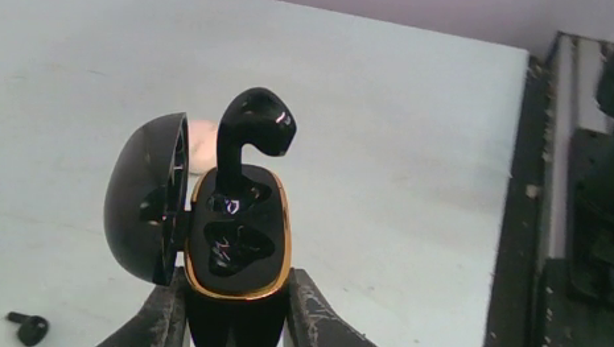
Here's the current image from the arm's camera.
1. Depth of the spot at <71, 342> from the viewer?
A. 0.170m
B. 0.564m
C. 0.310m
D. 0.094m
C. 0.310m
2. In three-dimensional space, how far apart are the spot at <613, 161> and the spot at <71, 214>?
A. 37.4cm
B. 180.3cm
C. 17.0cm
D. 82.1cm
A. 37.4cm
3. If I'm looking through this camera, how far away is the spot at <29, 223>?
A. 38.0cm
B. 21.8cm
A. 38.0cm
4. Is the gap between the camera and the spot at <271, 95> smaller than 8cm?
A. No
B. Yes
A. No
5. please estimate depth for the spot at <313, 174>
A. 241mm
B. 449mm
B. 449mm
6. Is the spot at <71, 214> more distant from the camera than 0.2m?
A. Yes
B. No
A. Yes
